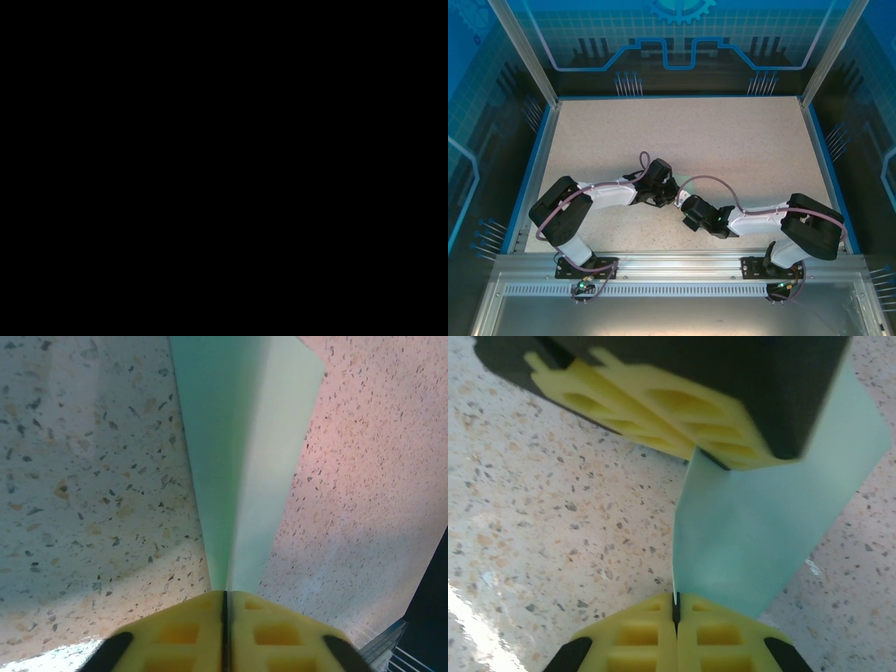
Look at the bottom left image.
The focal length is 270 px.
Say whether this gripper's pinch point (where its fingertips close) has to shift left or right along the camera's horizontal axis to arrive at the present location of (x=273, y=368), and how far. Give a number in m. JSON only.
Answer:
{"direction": "right", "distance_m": 0.019}

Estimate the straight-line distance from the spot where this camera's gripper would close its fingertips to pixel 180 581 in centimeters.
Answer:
3.5

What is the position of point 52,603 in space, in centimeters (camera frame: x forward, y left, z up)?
(8.9, 5.6, -3.3)

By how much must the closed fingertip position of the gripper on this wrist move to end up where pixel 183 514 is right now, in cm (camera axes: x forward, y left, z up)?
(1.7, 1.7, 3.0)

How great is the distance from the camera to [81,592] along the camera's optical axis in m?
0.094

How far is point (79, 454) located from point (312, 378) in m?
0.108

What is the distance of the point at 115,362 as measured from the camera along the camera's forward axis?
7.6 cm

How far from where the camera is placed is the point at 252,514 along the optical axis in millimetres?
134

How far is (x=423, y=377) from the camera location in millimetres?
207

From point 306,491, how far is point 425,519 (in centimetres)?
30.6

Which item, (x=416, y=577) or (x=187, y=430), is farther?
(x=416, y=577)

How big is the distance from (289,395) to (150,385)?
0.066 m

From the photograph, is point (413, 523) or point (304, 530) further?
point (413, 523)

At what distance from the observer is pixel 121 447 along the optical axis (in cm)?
8.6

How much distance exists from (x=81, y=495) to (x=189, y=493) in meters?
0.039

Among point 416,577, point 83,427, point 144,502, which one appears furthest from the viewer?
point 416,577

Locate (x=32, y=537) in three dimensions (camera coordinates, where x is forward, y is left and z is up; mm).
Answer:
(79, 56, -10)

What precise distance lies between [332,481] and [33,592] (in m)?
0.163

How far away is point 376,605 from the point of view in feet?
1.196

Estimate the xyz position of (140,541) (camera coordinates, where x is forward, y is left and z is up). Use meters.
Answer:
(0.102, 0.031, -0.014)

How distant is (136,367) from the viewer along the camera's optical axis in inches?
3.16

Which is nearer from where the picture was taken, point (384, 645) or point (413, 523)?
point (413, 523)

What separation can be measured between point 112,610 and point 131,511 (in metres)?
0.041

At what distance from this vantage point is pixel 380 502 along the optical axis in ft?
0.794

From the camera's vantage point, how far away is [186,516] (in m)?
0.111

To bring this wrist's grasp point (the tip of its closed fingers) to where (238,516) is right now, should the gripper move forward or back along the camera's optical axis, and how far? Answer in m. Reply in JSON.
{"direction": "forward", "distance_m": 0.034}

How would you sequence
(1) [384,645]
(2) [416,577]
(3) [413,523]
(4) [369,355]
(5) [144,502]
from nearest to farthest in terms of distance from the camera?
(5) [144,502], (4) [369,355], (3) [413,523], (2) [416,577], (1) [384,645]
